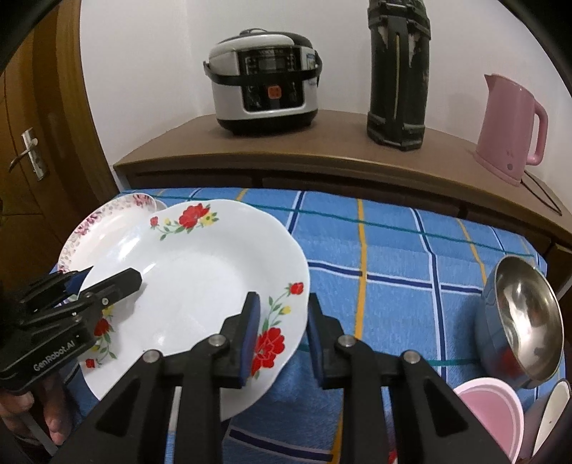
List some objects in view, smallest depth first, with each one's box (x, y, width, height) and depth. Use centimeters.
- blue plaid tablecloth: [68, 188, 478, 276], 18.2 cm
- rice cooker: [203, 29, 119, 106], 28.1 cm

